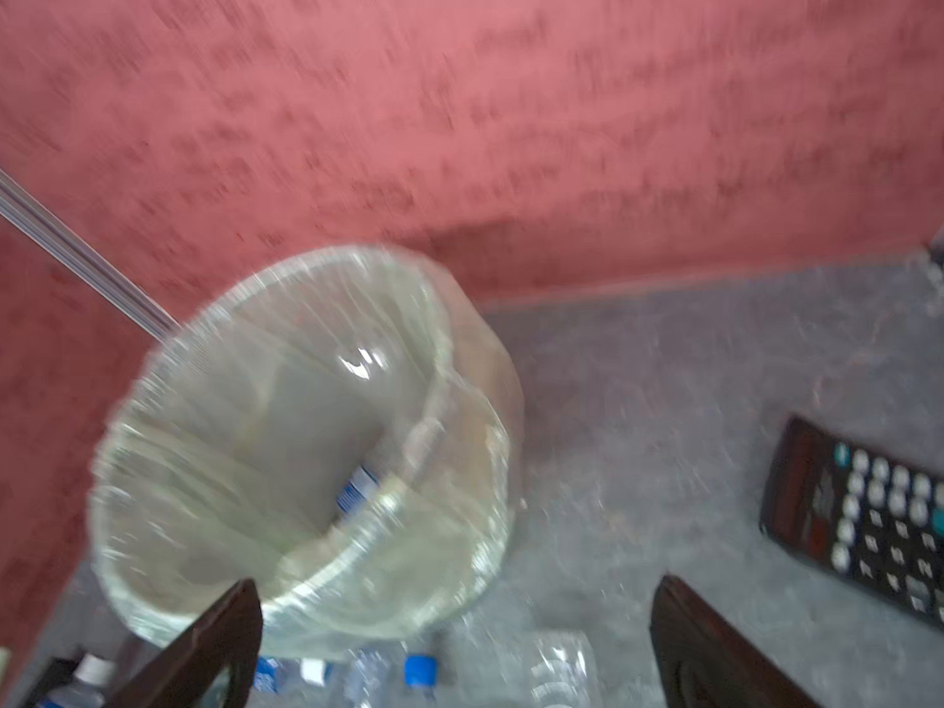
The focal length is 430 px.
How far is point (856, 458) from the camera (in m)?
0.39
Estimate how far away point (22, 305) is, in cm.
64.6
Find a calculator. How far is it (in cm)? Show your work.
Pixel: (872, 518)
Edge pixels: (853, 585), (905, 462)
Apparent size = sqrt((905 - 853)^2 + (585 - 462)^2) = 134 px
True size ≈ 11.6 cm
Distance from the camera = focal length * true size / apparent size = 430 * 11.6 / 134 = 37.2 cm
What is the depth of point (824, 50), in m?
0.38
